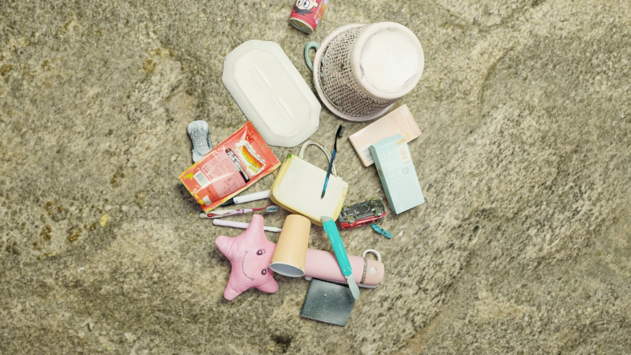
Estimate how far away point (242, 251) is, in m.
0.993
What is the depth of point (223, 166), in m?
0.986
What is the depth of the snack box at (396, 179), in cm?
105.5
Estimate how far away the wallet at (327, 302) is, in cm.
107.6
